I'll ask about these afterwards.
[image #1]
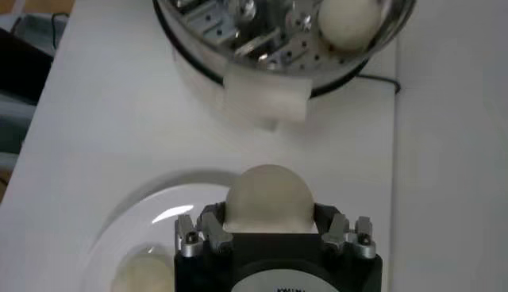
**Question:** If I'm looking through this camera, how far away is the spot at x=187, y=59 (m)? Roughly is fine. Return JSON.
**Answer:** {"answer_m": 0.28}

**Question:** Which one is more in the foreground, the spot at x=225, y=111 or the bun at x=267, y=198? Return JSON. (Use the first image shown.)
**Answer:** {"answer": "bun at x=267, y=198"}

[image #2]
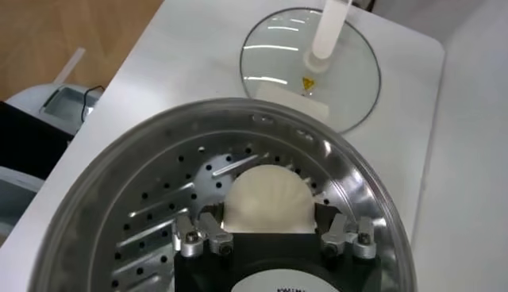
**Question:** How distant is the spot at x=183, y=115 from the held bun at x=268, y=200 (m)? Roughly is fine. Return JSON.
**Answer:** {"answer_m": 0.11}

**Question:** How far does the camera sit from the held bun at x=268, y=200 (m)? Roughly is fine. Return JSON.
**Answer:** {"answer_m": 0.22}

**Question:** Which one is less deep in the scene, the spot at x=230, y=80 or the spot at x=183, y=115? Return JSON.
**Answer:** {"answer": "spot at x=183, y=115"}

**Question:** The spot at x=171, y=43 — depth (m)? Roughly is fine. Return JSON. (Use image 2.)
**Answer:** {"answer_m": 0.51}

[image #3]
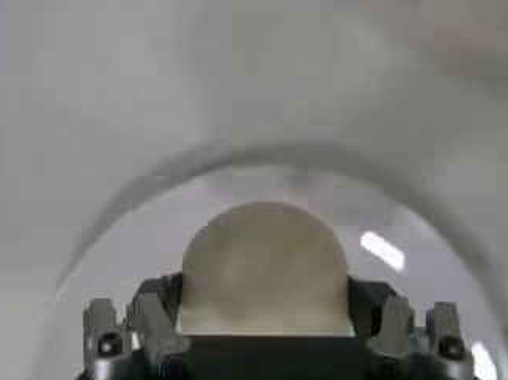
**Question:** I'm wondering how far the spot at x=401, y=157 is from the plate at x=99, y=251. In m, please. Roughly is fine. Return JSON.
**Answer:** {"answer_m": 0.22}

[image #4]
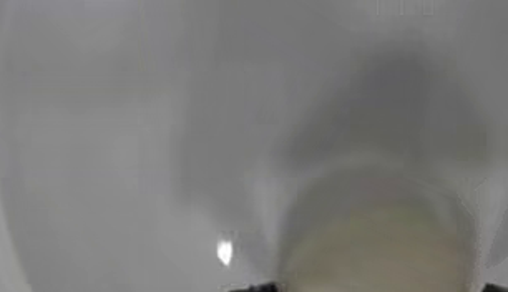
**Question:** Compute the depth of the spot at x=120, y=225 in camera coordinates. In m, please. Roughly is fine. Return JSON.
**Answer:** {"answer_m": 0.23}

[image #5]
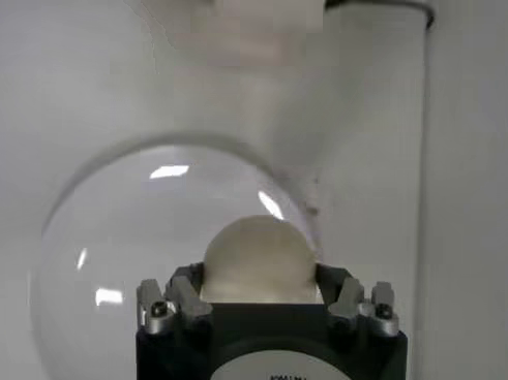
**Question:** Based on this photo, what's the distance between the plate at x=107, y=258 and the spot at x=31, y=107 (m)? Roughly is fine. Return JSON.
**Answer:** {"answer_m": 0.19}

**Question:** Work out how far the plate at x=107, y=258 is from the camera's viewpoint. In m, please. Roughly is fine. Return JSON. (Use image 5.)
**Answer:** {"answer_m": 0.37}

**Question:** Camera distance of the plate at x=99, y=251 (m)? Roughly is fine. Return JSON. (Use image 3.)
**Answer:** {"answer_m": 0.33}

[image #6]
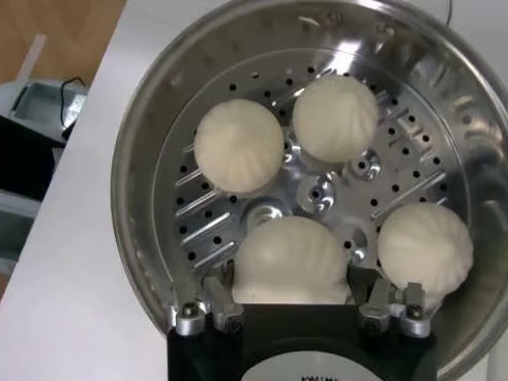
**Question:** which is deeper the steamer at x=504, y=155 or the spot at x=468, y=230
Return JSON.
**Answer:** {"answer": "spot at x=468, y=230"}

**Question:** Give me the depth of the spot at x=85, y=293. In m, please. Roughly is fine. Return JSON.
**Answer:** {"answer_m": 0.42}

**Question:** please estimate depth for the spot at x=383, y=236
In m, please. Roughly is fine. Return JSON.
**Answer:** {"answer_m": 0.27}

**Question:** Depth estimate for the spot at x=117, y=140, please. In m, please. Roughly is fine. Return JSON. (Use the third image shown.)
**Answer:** {"answer_m": 0.36}

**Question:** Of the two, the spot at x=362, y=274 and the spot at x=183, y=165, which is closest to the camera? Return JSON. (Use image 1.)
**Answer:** {"answer": "spot at x=362, y=274"}

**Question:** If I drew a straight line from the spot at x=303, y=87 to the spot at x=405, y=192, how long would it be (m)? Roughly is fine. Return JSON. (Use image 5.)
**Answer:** {"answer_m": 0.20}

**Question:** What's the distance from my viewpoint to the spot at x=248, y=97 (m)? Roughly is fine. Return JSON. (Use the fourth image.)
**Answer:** {"answer_m": 0.23}

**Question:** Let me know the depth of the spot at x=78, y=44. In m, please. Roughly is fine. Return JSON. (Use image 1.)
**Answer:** {"answer_m": 0.43}

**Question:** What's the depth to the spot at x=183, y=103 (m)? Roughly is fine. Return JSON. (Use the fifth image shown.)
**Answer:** {"answer_m": 0.41}

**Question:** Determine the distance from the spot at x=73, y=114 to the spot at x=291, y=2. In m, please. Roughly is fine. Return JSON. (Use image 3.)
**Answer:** {"answer_m": 0.18}

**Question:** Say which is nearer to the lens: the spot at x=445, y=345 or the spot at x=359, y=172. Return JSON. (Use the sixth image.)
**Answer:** {"answer": "spot at x=445, y=345"}

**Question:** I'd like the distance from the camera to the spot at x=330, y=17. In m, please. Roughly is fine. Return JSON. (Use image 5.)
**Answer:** {"answer_m": 0.46}

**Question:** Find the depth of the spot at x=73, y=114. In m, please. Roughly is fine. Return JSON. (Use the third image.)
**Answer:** {"answer_m": 0.36}

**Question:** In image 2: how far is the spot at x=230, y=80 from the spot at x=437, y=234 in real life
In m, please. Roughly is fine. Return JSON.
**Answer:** {"answer_m": 0.43}

